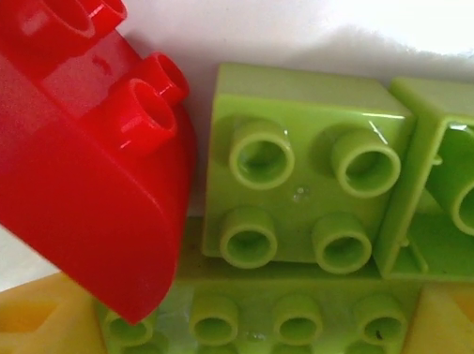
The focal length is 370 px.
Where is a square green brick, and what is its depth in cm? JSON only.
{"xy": [300, 185], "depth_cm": 6.1}
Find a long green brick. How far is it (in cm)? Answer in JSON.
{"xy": [296, 324], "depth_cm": 7.3}
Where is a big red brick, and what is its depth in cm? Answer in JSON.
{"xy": [53, 149], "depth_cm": 4.3}
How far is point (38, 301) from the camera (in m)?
0.070
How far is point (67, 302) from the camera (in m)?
0.068
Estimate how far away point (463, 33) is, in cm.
6.9
